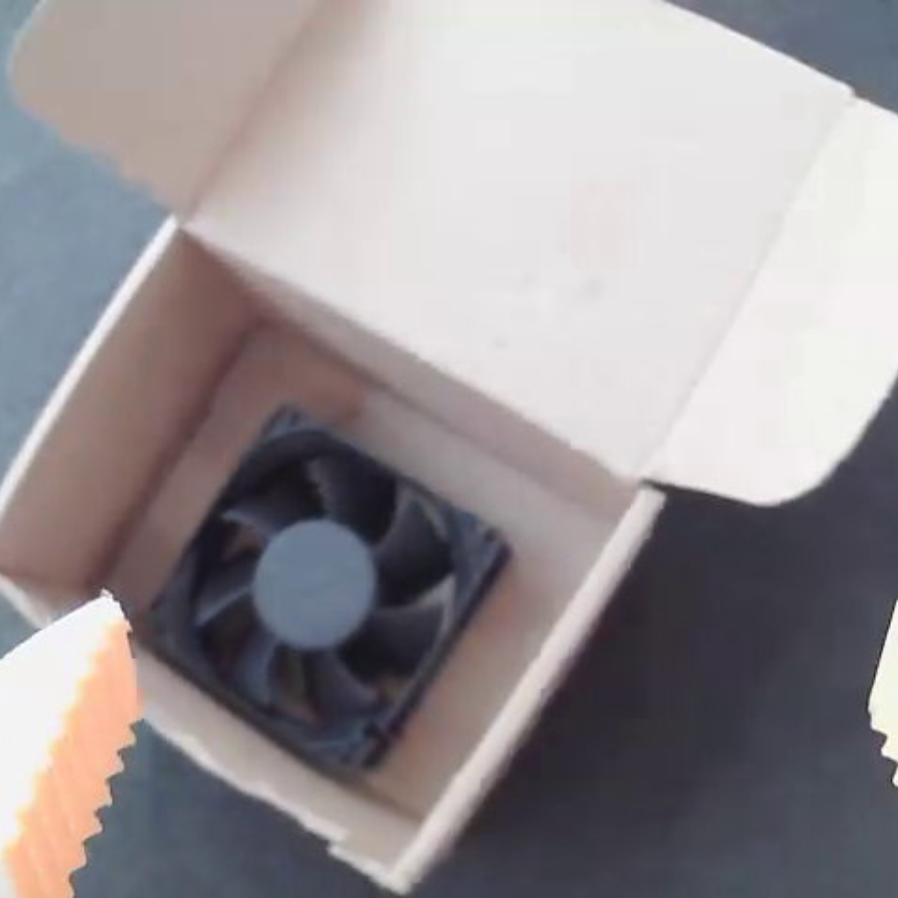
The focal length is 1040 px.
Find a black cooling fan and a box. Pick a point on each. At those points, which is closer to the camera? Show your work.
Black cooling fan: at (326, 586), depth ~ 33.1 cm
Box: at (446, 375), depth ~ 28.4 cm
Depths: 28.4 < 33.1
Closer to the camera: box
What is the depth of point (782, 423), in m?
0.22
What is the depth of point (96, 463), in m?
0.33
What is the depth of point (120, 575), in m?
0.37
